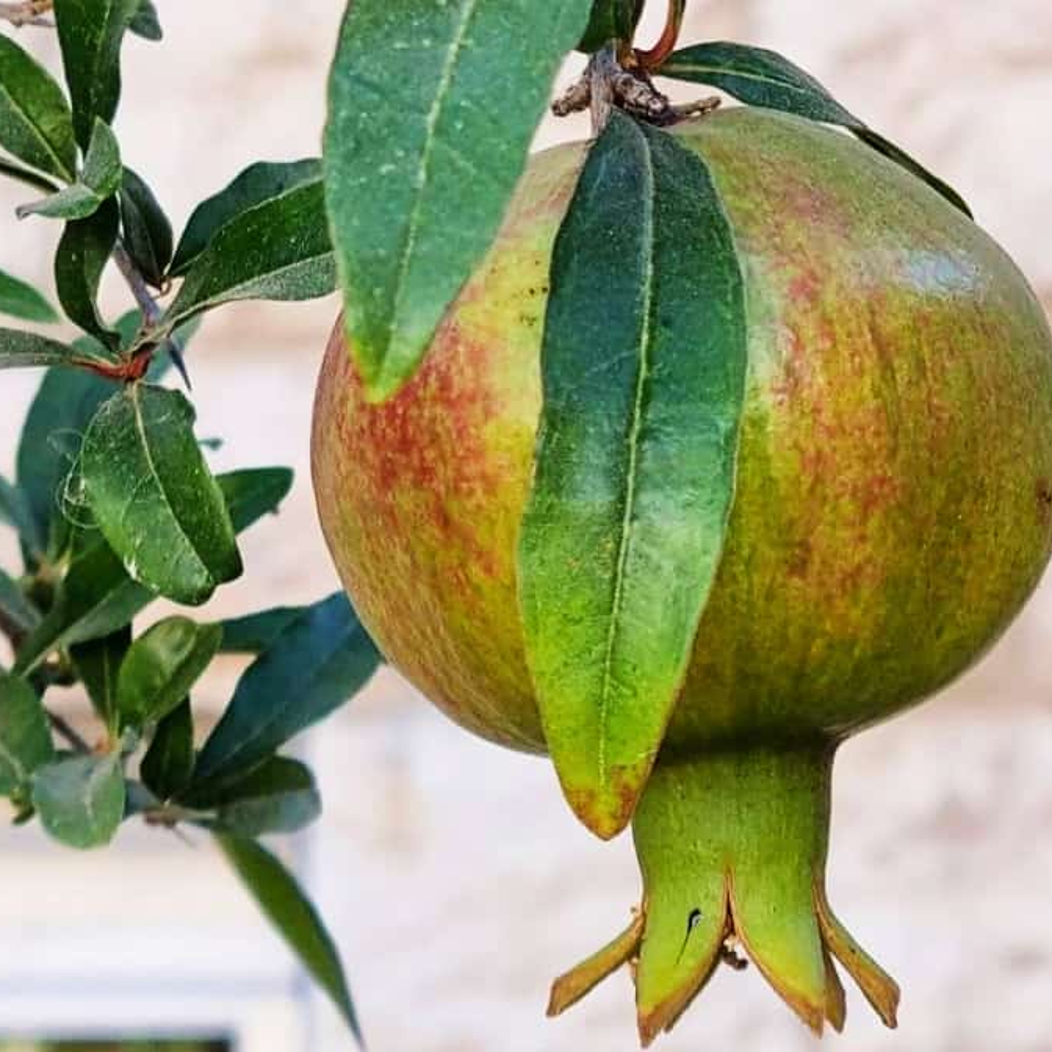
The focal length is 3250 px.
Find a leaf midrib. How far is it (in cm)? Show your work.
Position in the image: (633, 470)
Opposite edges: (600, 780), (642, 132)
Apparent size = √((642 - 600)² + (780 - 132)²) = 649 px
True size ≈ 6.6 cm
Depth = focal length · true size / apparent size = 3250 · 6.6 / 649 = 33.1 cm
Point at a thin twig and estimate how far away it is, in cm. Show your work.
Position in the image: (151, 309)
Opposite edges: (116, 246), (191, 389)
Apparent size = √((191 - 116)² + (389 - 246)²) = 161 px
True size ≈ 2.0 cm
Depth = focal length · true size / apparent size = 3250 · 2.0 / 161 = 40.4 cm
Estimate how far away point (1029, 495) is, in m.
0.373
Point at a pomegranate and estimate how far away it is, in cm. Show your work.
Position in the image: (808, 540)
Opposite edges: (558, 1010), (852, 140)
Apparent size = √((852 - 558)² + (1010 - 140)²) = 918 px
True size ≈ 10.2 cm
Depth = focal length · true size / apparent size = 3250 · 10.2 / 918 = 36.1 cm
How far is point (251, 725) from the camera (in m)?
0.482
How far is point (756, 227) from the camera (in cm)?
35.9
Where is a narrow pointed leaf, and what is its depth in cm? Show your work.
Position in the image: (631, 459)
Opposite edges: (594, 828), (662, 133)
Apparent size = √((662 - 594)² + (828 - 133)²) = 698 px
True size ≈ 7.2 cm
Depth = focal length · true size / apparent size = 3250 · 7.2 / 698 = 33.5 cm
